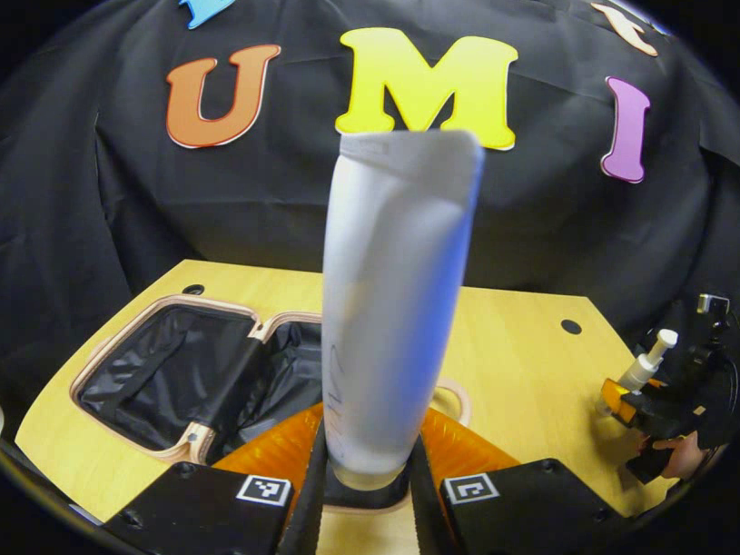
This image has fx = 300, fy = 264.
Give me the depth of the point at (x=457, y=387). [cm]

31.1

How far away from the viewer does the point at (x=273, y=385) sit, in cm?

34.2

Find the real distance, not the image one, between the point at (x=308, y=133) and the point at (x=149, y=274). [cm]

66.2

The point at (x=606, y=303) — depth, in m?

0.561

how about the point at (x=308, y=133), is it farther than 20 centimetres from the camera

yep

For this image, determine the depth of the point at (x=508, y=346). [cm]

44.8

